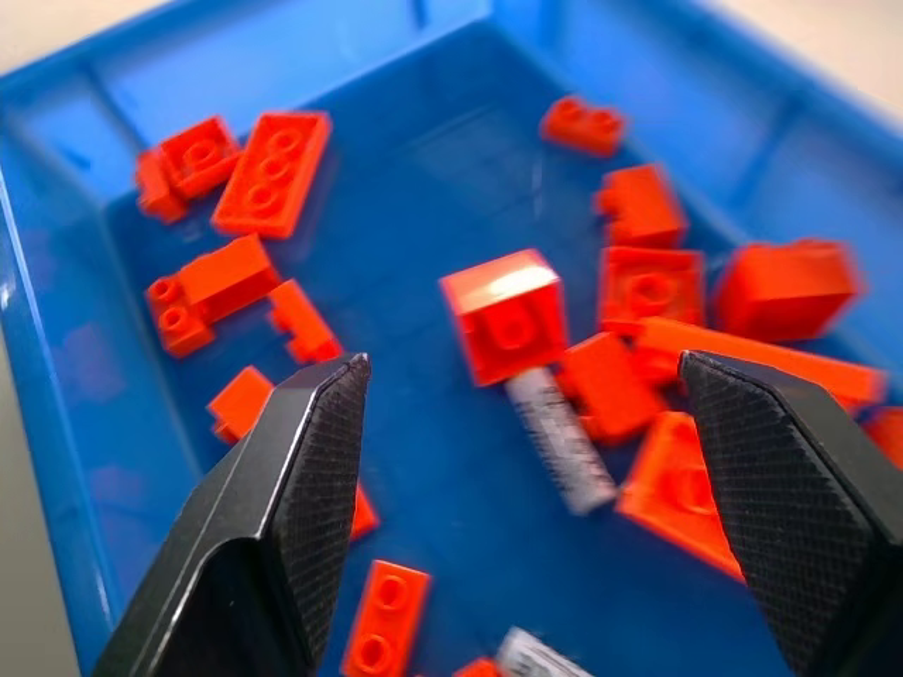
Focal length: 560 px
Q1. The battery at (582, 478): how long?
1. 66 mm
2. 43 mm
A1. 2. 43 mm

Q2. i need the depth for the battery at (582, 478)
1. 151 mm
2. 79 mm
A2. 1. 151 mm

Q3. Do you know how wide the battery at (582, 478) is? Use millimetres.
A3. 14 mm

